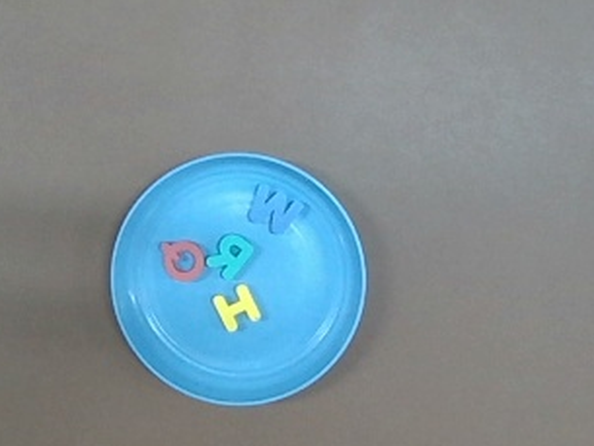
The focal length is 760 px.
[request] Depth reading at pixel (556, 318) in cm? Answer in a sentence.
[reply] Pixel (556, 318) sits about 60.6 cm away.
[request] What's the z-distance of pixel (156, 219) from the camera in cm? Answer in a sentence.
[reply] I'd estimate 59.3 cm.
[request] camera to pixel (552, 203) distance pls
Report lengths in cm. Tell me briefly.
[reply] Roughly 59.8 cm from the viewpoint.
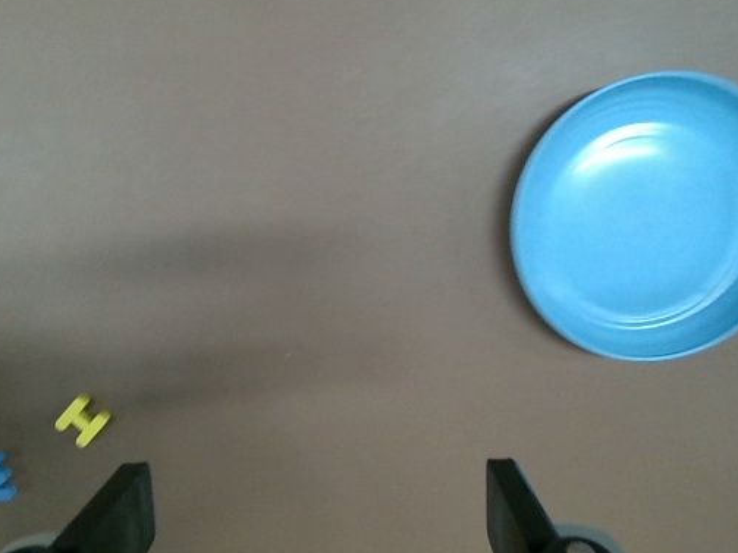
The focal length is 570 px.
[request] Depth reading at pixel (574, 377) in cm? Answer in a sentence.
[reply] Pixel (574, 377) sits about 43.4 cm away.
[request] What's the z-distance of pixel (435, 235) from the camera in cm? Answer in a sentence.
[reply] I'd estimate 41.1 cm.
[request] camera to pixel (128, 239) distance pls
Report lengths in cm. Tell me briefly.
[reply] Roughly 41.0 cm from the viewpoint.
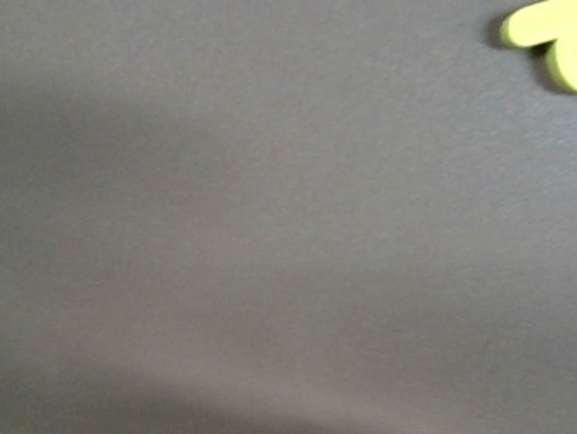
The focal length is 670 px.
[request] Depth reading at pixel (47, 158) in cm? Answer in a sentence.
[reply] Pixel (47, 158) sits about 16.8 cm away.
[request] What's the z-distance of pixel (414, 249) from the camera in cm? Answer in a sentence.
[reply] I'd estimate 17.0 cm.
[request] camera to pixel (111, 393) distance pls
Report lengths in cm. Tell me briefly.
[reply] Roughly 17.6 cm from the viewpoint.
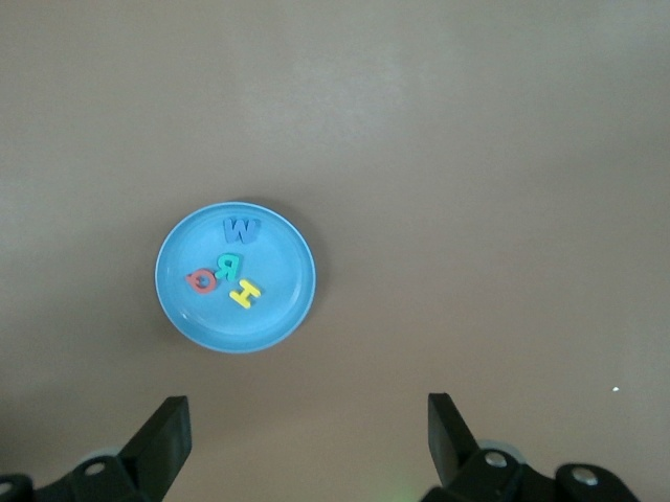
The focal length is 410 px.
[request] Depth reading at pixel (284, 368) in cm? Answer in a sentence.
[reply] Pixel (284, 368) sits about 57.1 cm away.
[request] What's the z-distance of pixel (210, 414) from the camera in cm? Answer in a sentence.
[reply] I'd estimate 57.4 cm.
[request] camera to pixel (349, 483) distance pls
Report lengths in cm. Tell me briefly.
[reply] Roughly 63.2 cm from the viewpoint.
